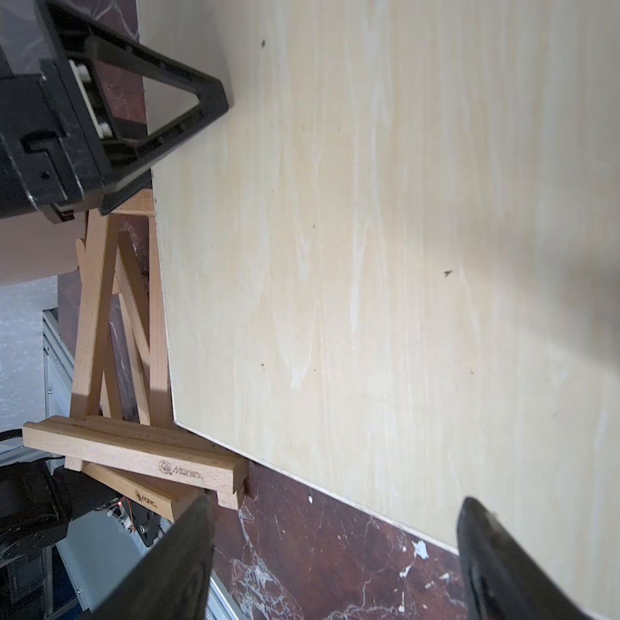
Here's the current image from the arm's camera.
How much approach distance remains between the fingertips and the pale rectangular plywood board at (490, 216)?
71 mm
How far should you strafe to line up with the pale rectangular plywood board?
right by 58 mm
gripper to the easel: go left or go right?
left
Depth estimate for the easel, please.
266 mm
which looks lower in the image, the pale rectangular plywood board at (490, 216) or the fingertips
the fingertips
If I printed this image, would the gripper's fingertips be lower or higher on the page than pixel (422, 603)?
higher
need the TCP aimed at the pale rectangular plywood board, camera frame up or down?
up
